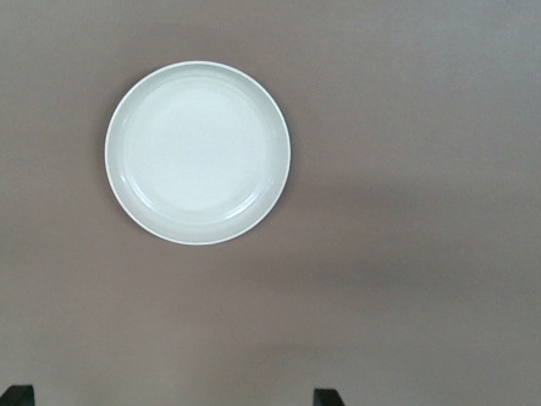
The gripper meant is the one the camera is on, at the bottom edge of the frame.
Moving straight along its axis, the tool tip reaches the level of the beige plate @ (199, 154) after 0.373m.
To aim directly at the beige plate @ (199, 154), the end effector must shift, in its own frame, up.
